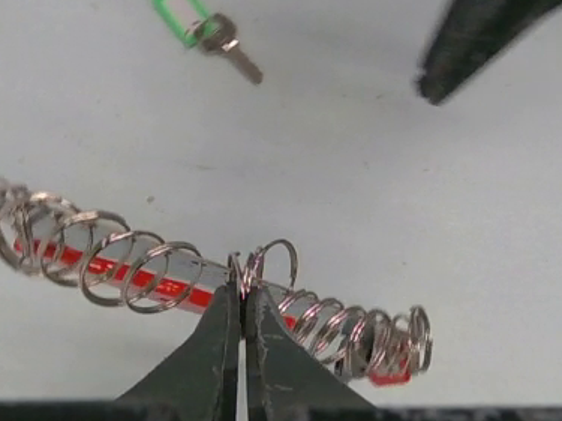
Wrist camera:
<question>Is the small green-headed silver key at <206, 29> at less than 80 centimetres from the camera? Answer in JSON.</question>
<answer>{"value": true}</answer>
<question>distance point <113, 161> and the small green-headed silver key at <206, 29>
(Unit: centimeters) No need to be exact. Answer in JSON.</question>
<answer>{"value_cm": 10}</answer>
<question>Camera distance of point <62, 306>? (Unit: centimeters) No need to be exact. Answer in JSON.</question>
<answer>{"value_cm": 33}</answer>
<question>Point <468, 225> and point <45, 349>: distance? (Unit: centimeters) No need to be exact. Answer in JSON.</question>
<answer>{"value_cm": 25}</answer>
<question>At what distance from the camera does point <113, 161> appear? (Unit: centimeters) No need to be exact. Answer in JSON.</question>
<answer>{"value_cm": 35}</answer>
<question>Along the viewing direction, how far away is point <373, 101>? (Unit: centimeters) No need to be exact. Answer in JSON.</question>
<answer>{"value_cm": 34}</answer>
